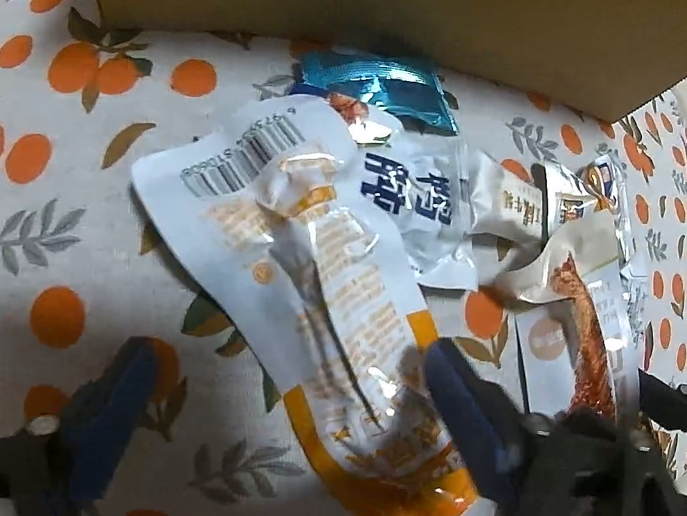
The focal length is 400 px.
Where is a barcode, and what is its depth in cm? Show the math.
Location: (267, 139)
Endpoints: (192, 193), (294, 125)
Size in the image = √((294 - 192)² + (193 - 125)²) = 123 px
True size ≈ 4.0 cm
Depth = focal length · true size / size in the image = 400 · 4.0 / 123 = 13.0 cm
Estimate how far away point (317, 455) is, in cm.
11.8
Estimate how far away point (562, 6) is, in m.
0.114
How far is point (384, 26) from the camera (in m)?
0.147
